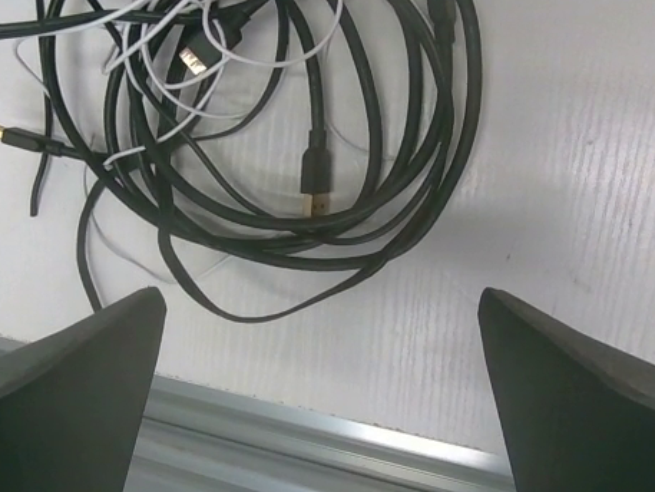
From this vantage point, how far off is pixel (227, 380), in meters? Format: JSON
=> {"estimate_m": 0.277}
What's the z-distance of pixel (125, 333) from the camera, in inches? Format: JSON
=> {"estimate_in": 4.9}
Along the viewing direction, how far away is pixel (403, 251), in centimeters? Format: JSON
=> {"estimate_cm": 23.3}
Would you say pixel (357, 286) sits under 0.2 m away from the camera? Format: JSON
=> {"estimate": false}
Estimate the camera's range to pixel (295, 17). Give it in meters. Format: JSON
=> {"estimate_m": 0.235}
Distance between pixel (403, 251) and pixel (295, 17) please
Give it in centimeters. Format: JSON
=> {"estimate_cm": 10.8}
